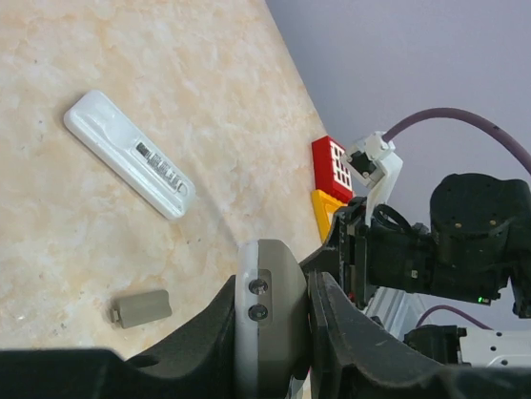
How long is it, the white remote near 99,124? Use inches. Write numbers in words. Five inches.
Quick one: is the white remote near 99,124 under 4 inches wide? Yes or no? Yes.
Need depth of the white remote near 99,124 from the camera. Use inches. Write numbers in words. Fourteen inches.
